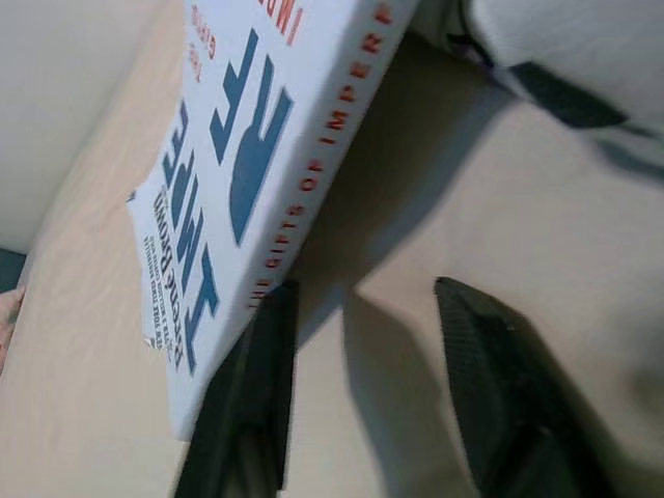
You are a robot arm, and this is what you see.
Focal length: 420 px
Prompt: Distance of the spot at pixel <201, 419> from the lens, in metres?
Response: Roughly 0.071 m from the viewpoint.

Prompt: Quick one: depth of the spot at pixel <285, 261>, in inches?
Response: Approximately 4.2 in.

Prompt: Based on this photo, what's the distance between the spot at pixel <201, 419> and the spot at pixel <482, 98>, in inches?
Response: The distance is about 3.7 in.

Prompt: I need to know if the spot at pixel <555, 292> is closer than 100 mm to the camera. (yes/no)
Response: yes

